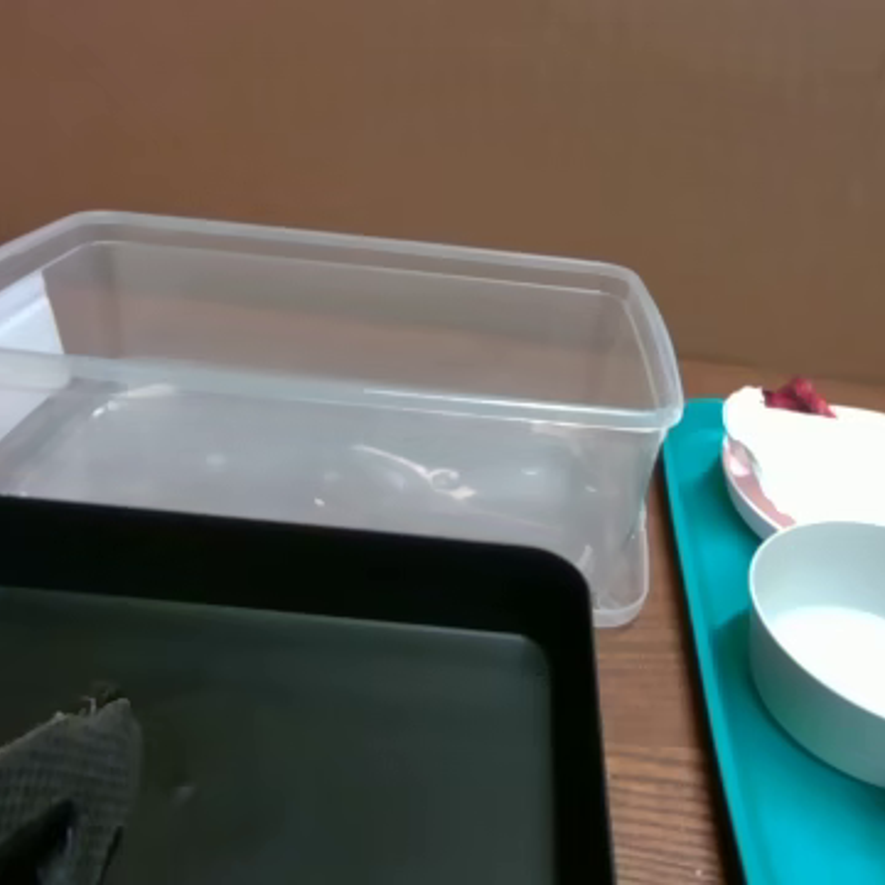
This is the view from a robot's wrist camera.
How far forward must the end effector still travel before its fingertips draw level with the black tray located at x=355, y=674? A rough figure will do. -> 169 mm
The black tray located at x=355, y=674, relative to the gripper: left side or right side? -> Left
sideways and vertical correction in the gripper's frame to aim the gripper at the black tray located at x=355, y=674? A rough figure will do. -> 66 mm left, then 145 mm down
